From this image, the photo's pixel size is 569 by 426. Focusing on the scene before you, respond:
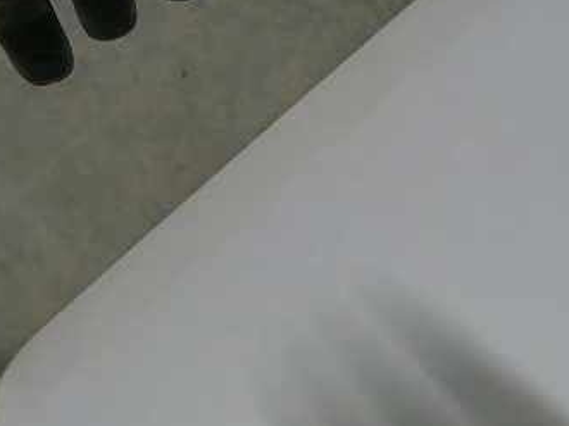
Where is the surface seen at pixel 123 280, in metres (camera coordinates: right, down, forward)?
(-0.156, 0.066, 0.663)

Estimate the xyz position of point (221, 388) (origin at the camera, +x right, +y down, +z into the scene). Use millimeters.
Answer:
(-36, 101, 388)

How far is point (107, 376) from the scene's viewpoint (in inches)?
19.96

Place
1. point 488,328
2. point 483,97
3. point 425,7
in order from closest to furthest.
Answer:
point 488,328
point 483,97
point 425,7

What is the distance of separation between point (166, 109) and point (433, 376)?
1.596 feet

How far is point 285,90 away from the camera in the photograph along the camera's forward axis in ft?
2.387

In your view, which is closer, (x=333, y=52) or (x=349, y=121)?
(x=349, y=121)

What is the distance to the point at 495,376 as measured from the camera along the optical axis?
0.264 metres

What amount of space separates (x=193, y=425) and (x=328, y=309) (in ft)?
0.328

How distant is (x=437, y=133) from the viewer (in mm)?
453

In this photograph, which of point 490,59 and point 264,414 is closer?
point 264,414

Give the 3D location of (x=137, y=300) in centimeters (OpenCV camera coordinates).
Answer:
(-12.8, 7.7, 59.2)

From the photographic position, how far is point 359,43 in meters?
0.734

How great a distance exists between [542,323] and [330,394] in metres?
0.107

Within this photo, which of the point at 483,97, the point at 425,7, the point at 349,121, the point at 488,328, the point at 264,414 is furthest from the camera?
the point at 425,7

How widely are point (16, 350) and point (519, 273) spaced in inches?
23.32

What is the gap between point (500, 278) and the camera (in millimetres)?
305

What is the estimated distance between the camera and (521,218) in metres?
0.327

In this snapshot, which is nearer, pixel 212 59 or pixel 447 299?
pixel 447 299

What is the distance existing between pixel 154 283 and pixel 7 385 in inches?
7.93

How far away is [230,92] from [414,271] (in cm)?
41.3

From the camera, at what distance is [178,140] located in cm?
71.2

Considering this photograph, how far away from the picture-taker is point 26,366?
662 mm
